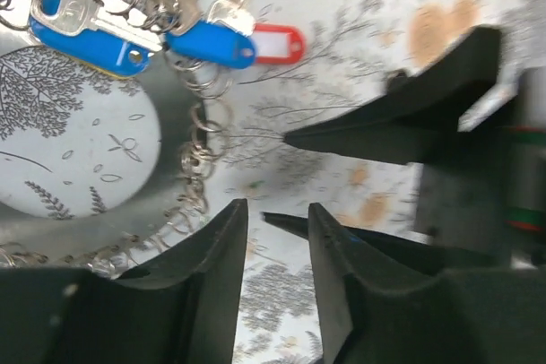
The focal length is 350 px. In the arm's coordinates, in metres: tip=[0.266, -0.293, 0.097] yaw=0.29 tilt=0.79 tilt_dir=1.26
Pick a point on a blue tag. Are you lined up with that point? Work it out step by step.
Blue tag: at (210, 42)
Where the gripper would land, going straight down: (214, 168)
Offset right in the image: about -0.004 m
Offset up in the image: about 0.071 m
Image right, in the arm's axes = (cos(yaw), sin(yaw)) = (cos(0.29), sin(0.29)) = (0.958, 0.286)
Image up, in the arm's axes = (-sin(yaw), cos(yaw)) = (-0.286, 0.958)
Move = offset right * image right + offset up * image up = -0.004 * (0.958, 0.286) + 0.071 * (-0.286, 0.958) = (-0.024, 0.067) m
Goal = tip + move = (0.266, -0.293) + (-0.024, 0.067) = (0.242, -0.226) m
Distance to move = sqrt((-0.024)^2 + 0.067^2) = 0.071 m
Lined up (within 0.02 m)? 0.071 >= 0.02, so no
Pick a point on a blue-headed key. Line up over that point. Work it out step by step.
Blue-headed key: at (70, 23)
Where the gripper would land, going straight down: (214, 168)
Offset right in the image: about -0.068 m
Offset up in the image: about 0.078 m
Image right, in the arm's axes = (cos(yaw), sin(yaw)) = (cos(0.29), sin(0.29)) = (0.958, 0.286)
Image up, in the arm's axes = (-sin(yaw), cos(yaw)) = (-0.286, 0.958)
Move = offset right * image right + offset up * image up = -0.068 * (0.958, 0.286) + 0.078 * (-0.286, 0.958) = (-0.087, 0.055) m
Goal = tip + move = (0.266, -0.293) + (-0.087, 0.055) = (0.179, -0.238) m
Distance to move = sqrt((-0.087)^2 + 0.055^2) = 0.103 m
Lined up before the move (within 0.02 m)? 0.103 >= 0.02, so no
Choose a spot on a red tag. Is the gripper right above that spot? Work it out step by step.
Red tag: at (280, 44)
Where the gripper would land, going straight down: (214, 168)
Offset right in the image: about 0.043 m
Offset up in the image: about 0.073 m
Image right, in the arm's axes = (cos(yaw), sin(yaw)) = (cos(0.29), sin(0.29)) = (0.958, 0.286)
Image up, in the arm's axes = (-sin(yaw), cos(yaw)) = (-0.286, 0.958)
Move = offset right * image right + offset up * image up = 0.043 * (0.958, 0.286) + 0.073 * (-0.286, 0.958) = (0.020, 0.082) m
Goal = tip + move = (0.266, -0.293) + (0.020, 0.082) = (0.286, -0.211) m
Distance to move = sqrt(0.020^2 + 0.082^2) = 0.084 m
Lined up (within 0.02 m)? 0.084 >= 0.02, so no
